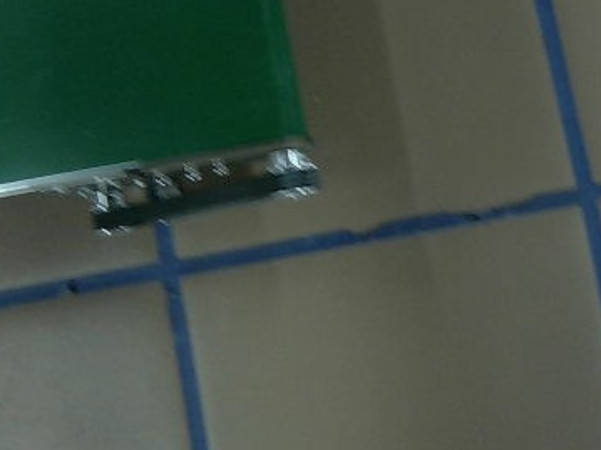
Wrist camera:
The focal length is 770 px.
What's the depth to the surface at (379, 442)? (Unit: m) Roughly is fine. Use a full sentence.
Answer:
The camera sees the surface at (379, 442) at a depth of 0.43 metres.
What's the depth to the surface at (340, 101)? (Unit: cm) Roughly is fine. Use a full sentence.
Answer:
The surface at (340, 101) lies at roughly 44 centimetres from the camera.
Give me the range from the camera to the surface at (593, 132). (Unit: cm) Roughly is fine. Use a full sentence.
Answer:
From the viewpoint of this photo, the surface at (593, 132) is 42 centimetres away.
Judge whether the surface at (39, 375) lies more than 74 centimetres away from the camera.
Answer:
no
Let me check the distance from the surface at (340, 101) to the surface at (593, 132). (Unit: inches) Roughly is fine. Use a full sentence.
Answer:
The distance separating the surface at (340, 101) and the surface at (593, 132) is roughly 6 inches.
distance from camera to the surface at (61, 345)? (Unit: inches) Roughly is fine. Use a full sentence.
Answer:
From where the picture was taken, the surface at (61, 345) is about 18 inches away.
